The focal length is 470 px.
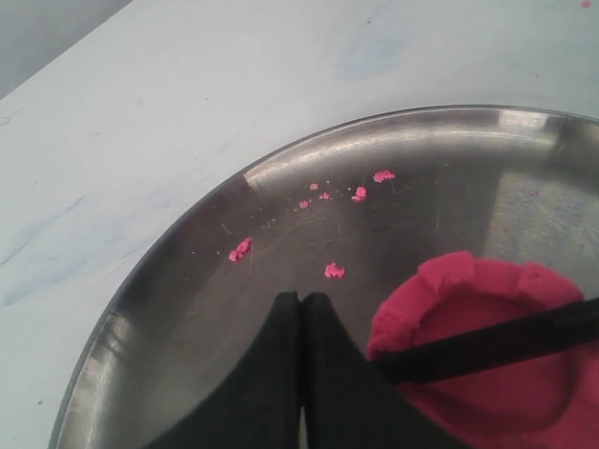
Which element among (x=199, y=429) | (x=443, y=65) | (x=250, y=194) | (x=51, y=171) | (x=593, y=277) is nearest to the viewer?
(x=199, y=429)

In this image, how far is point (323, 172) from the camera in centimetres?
23.4

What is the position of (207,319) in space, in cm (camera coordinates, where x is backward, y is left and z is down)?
(-20.2, 3.9, 4.1)

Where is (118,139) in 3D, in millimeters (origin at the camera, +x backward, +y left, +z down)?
(-311, 120, -57)

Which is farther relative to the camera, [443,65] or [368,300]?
[443,65]

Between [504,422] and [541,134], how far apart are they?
13.5 centimetres

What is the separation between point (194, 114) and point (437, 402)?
24.3 centimetres

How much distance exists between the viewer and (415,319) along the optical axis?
136mm

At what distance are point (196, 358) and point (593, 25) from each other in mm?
281

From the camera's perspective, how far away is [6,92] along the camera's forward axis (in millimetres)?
453

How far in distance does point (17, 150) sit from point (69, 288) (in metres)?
0.15

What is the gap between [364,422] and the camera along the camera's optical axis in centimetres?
6.7

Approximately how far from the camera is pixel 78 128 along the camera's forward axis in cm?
33.3

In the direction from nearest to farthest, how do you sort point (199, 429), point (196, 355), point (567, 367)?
point (199, 429) < point (567, 367) < point (196, 355)

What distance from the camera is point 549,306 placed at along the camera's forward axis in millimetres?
127

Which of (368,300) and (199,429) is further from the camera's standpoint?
(368,300)

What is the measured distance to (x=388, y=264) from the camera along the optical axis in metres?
0.20

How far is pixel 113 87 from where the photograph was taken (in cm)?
35.8

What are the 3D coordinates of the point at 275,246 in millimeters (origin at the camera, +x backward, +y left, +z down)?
(-217, 11, 10)

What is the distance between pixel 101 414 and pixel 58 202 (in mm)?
153

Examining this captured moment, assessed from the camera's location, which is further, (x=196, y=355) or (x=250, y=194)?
(x=250, y=194)

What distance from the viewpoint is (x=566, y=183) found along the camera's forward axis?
197mm

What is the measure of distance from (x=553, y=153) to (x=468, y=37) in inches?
4.77
